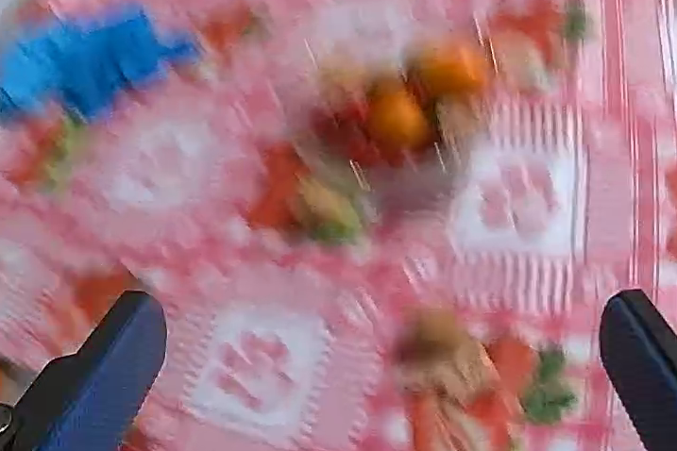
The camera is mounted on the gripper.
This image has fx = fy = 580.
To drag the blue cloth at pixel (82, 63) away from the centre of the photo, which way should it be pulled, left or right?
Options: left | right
left
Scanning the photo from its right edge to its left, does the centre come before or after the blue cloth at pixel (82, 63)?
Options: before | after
before
